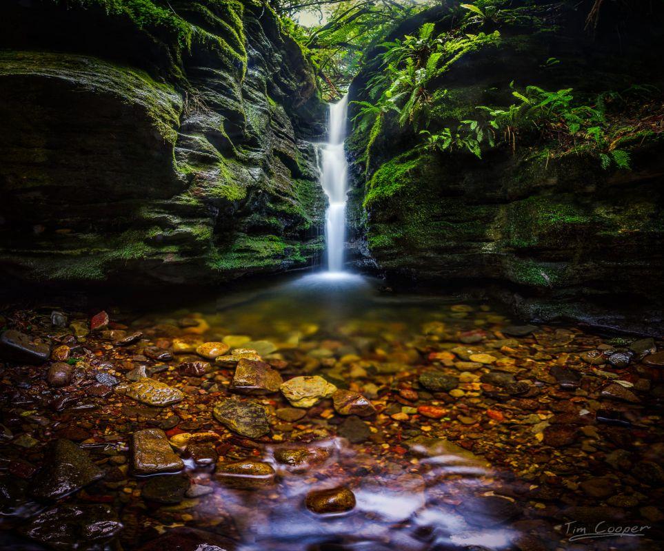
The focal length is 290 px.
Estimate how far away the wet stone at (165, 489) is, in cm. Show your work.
Endpoints: (141, 489), (190, 485)
True span ≈ 30.0 cm
Apparent span = √((190 − 141)² + (489 − 485)²) = 49 px
Depth = focal length × true span / apparent span = 290 × 30.0 / 49 = 177.6 cm
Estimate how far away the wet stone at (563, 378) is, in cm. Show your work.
Endpoints: (548, 371), (579, 383)
True span ≈ 33.8 cm
Apparent span = √((579 − 548)² + (383 − 371)²) = 33 px
Depth = focal length × true span / apparent span = 290 × 33.8 / 33 = 297.0 cm
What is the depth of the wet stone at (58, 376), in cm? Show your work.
Endpoints: (47, 374), (73, 374)
True span ≈ 24.8 cm
Apparent span = 73 − 47 = 26 px
Depth = focal length × true span / apparent span = 290 × 24.8 / 26 = 276.6 cm
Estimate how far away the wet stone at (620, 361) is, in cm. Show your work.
Endpoints: (608, 360), (631, 360)
True span ≈ 24.8 cm
Apparent span = 631 − 608 = 23 px
Depth = focal length × true span / apparent span = 290 × 24.8 / 23 = 312.7 cm
